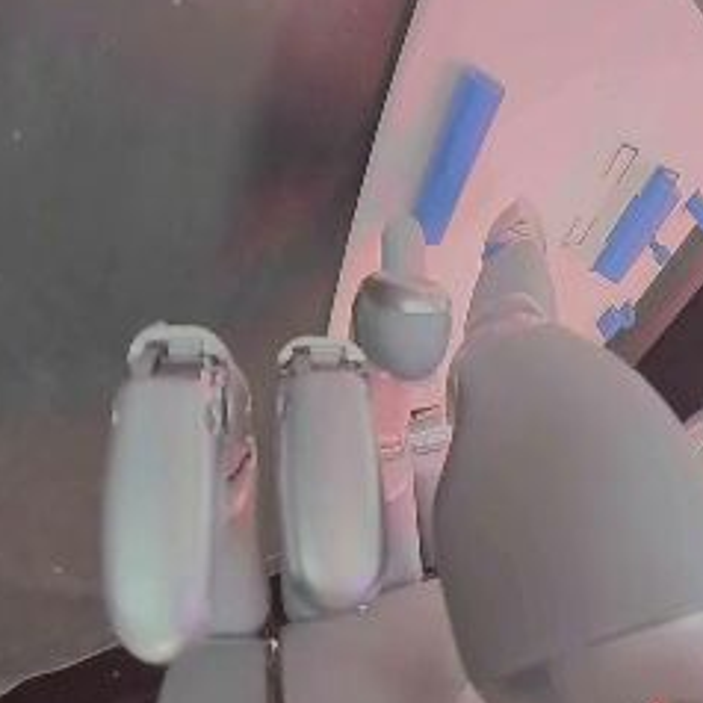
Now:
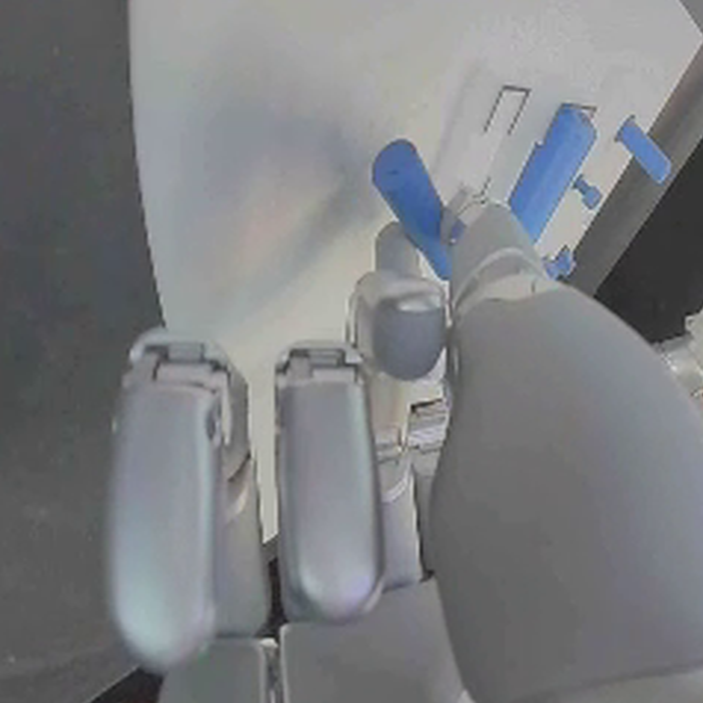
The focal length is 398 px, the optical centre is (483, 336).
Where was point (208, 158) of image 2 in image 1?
[428, 133]
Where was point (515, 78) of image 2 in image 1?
[620, 136]
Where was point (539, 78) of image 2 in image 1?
[641, 140]
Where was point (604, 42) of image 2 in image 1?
[688, 120]
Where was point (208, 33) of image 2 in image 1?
[459, 41]
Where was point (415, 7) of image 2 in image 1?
[578, 67]
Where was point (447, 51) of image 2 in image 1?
[589, 105]
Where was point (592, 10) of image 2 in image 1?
[684, 92]
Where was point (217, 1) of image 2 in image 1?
[470, 21]
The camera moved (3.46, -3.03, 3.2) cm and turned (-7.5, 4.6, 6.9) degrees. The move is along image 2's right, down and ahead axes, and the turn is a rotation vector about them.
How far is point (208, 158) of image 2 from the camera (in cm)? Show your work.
Match in image 1: (428, 133)
Lens distortion: too large to triangulate
Estimated depth ≈ 8.3 cm
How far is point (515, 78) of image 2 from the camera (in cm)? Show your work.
Match in image 1: (620, 136)
Lens distortion: too large to triangulate
Estimated depth ≈ 15.2 cm
